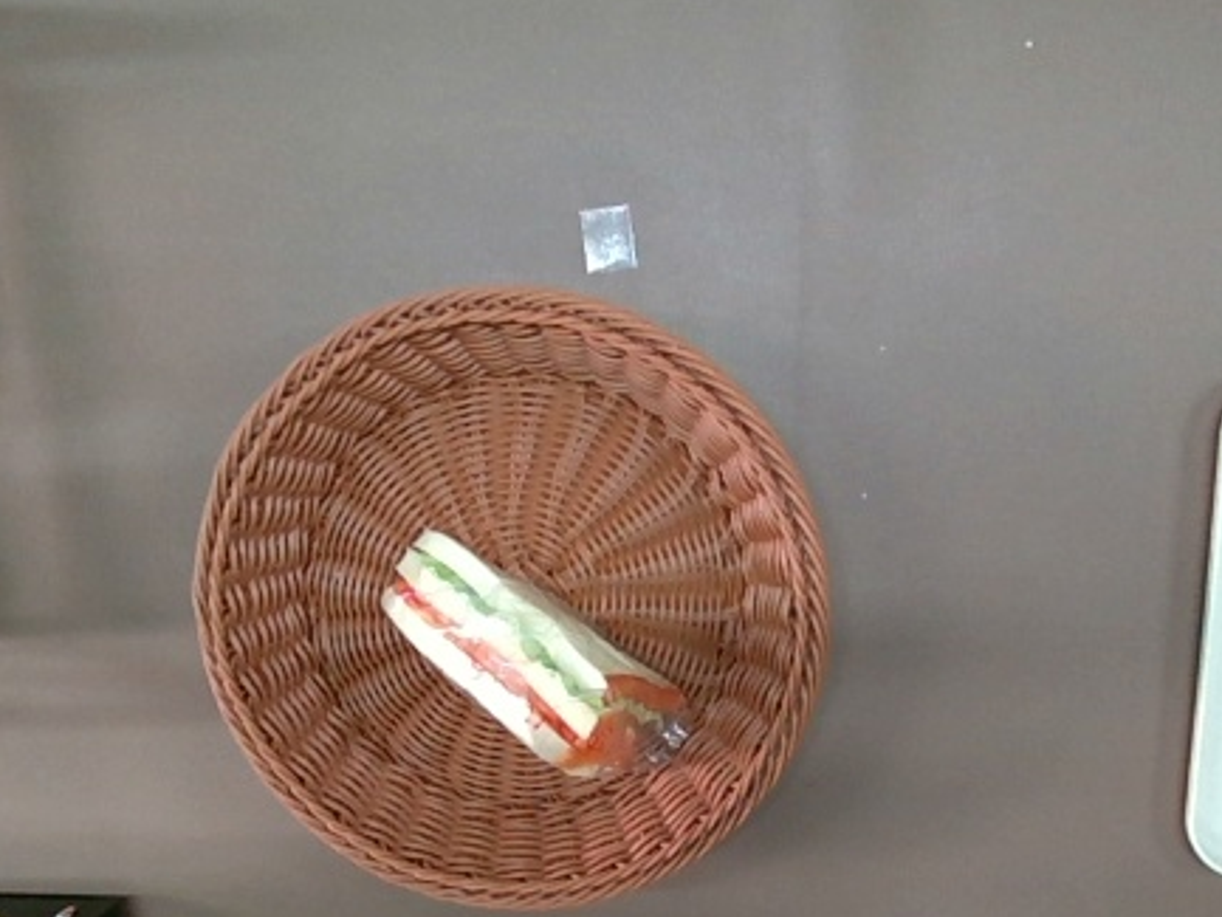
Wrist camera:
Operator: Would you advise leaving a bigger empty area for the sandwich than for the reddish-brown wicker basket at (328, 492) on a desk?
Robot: no
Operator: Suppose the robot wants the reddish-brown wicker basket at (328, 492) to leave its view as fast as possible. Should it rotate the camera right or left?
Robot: right
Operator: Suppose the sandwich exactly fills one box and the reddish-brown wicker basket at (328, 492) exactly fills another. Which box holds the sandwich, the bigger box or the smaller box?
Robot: the smaller box
